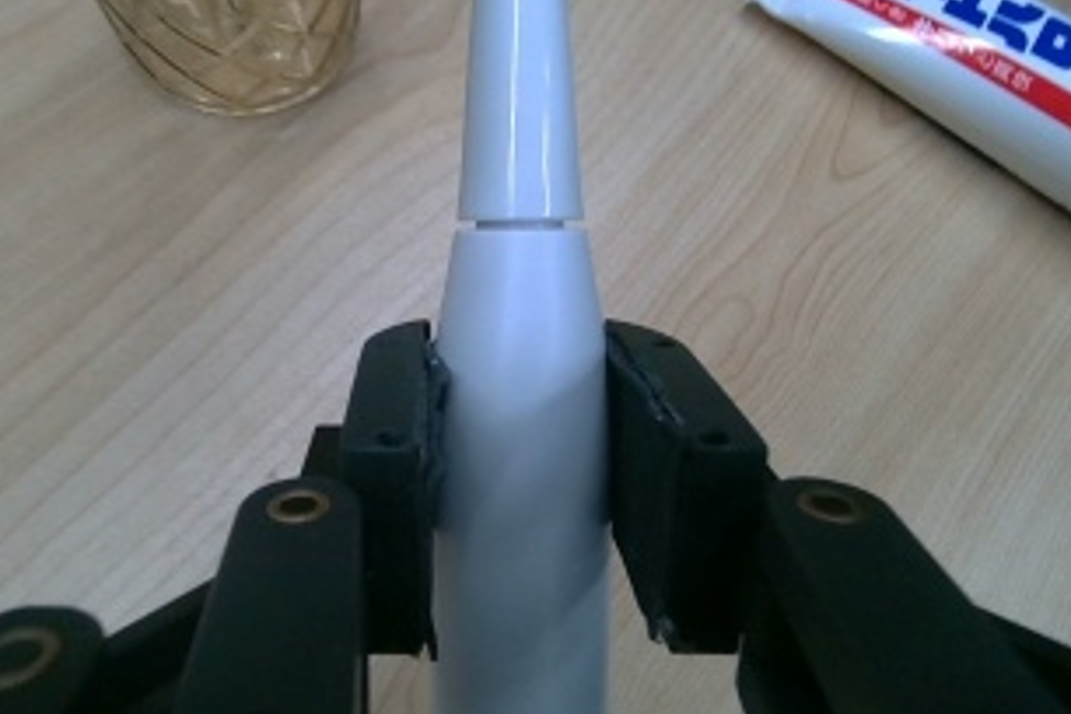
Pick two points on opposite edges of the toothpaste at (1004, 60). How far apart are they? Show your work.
Physical size ≈ 4.3 cm
Edge pixels: (963, 133), (1039, 0)
Size in pixels = √((1039 - 963)² + (133 - 0)²) = 153 px
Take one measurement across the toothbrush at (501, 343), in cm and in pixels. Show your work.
Physical size ≈ 2.0 cm
Edge pixels: (439, 343), (603, 343)
Size in pixels = 603 - 439 = 164 px
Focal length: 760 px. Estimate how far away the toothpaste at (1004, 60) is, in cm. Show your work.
Depth = focal length · physical size / size in pixels = 760 · 4.3 / 153 = 21.4 cm
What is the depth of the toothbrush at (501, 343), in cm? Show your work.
Depth = focal length · physical size / size in pixels = 760 · 2.0 / 164 = 9.3 cm
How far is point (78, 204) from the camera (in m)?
0.208
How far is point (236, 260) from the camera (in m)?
0.208
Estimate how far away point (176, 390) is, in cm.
19.6
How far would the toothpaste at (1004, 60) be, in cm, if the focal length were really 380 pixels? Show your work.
Depth = focal length · physical size / size in pixels = 380 · 4.3 / 153 = 10.7 cm
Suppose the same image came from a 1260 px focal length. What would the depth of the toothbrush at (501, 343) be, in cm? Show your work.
Depth = focal length · physical size / size in pixels = 1260 · 2.0 / 164 = 15.4 cm
